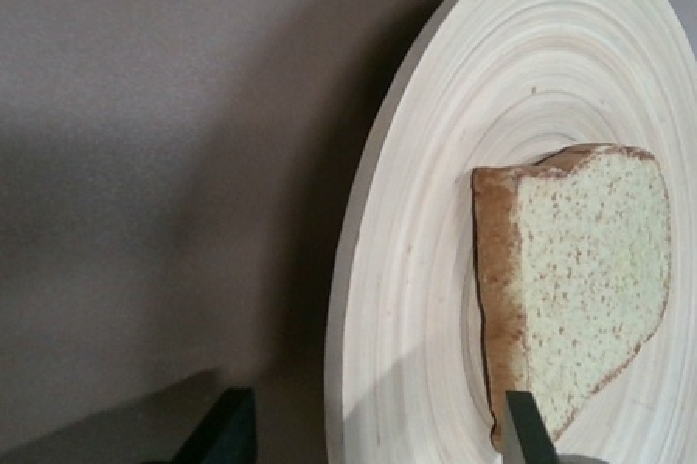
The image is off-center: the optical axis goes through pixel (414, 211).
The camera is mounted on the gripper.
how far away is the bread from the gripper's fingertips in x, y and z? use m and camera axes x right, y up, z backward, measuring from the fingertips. [0.077, 0.056, -0.088]
